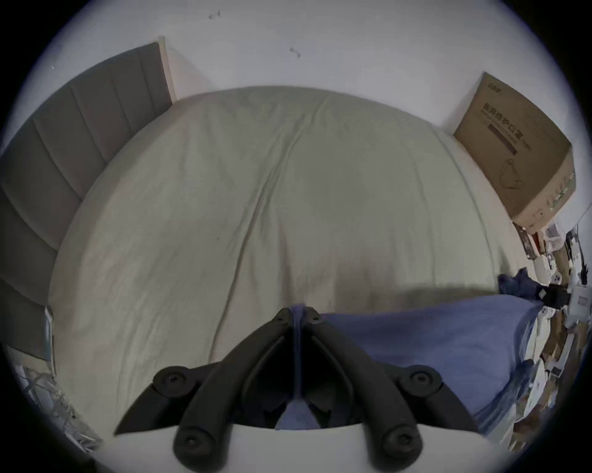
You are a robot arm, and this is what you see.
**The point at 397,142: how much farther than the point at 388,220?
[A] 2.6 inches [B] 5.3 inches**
[B]

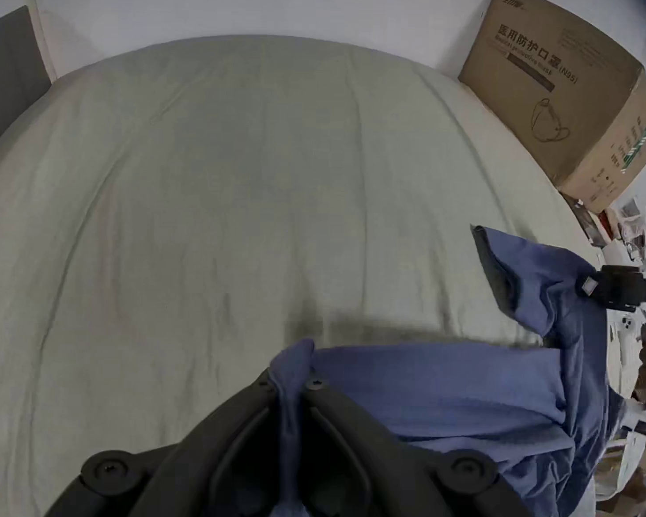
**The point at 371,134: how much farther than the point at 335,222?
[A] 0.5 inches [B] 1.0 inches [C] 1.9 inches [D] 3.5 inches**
[D]

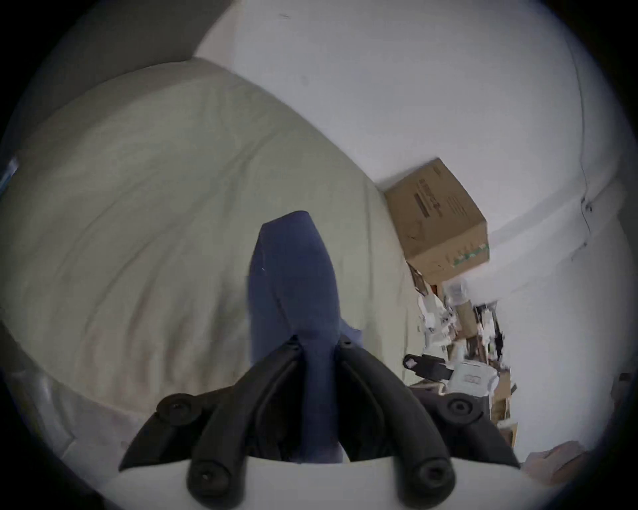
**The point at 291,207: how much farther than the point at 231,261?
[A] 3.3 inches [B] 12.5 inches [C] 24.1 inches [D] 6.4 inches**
[D]

